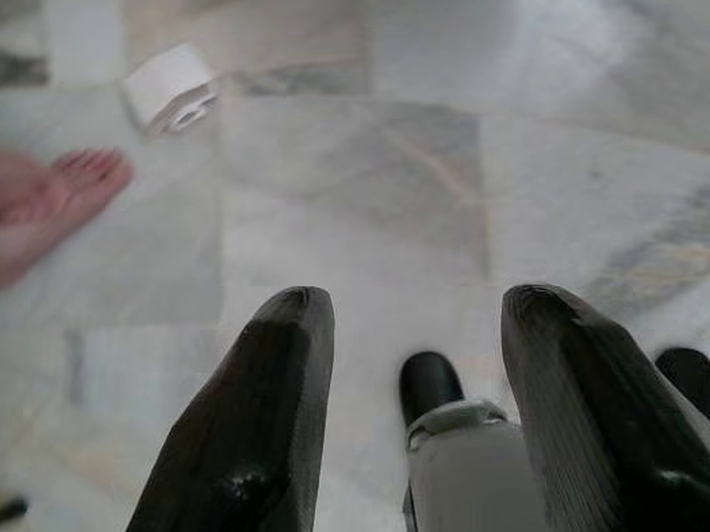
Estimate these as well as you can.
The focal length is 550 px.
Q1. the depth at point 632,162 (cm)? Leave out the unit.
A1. 63.3

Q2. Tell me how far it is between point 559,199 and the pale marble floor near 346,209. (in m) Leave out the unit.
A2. 0.255

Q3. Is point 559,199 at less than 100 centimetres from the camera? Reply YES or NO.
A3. YES

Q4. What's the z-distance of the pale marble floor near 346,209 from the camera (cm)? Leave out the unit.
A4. 67.0

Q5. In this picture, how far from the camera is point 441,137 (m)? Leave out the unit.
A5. 0.667

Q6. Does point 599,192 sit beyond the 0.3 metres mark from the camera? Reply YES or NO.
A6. YES

